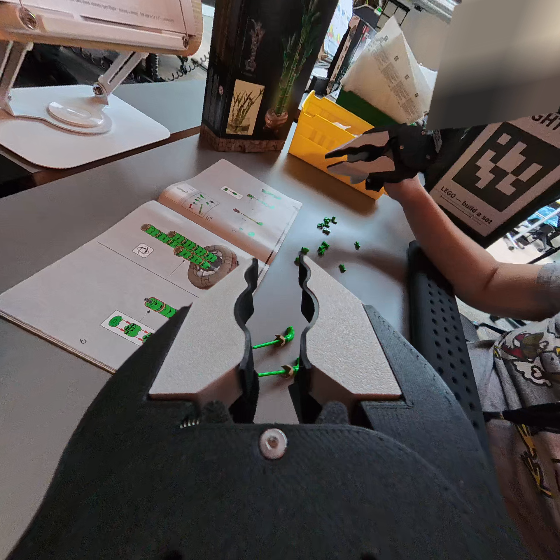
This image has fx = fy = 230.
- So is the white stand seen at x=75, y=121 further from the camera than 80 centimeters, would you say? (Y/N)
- N
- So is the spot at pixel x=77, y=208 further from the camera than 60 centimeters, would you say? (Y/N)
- N
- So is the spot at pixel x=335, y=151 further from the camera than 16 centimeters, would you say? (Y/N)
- Y
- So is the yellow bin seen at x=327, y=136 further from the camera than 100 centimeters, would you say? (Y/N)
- N
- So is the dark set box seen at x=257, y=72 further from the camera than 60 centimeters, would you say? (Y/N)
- N
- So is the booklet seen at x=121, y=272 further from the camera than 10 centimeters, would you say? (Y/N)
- Y
